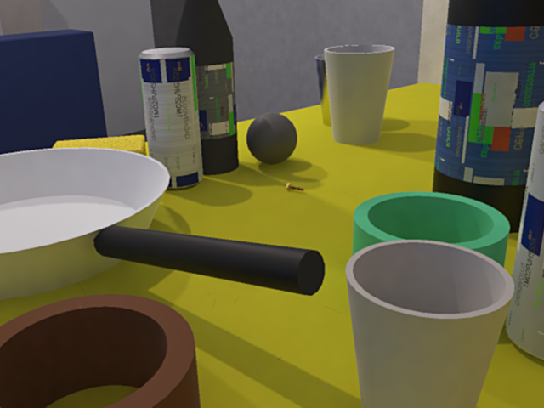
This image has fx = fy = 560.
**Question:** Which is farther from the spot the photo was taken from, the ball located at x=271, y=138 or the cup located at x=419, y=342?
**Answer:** The ball

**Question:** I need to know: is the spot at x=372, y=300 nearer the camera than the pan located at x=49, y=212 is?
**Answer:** Yes

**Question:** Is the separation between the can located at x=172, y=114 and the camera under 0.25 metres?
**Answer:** No

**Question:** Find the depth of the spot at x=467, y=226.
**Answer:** Approximately 0.389 metres

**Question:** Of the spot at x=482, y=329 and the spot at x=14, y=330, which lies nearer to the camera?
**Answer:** The spot at x=482, y=329

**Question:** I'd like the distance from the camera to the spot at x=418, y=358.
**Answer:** Approximately 0.220 metres

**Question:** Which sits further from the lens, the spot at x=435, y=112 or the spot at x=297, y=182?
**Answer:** The spot at x=435, y=112

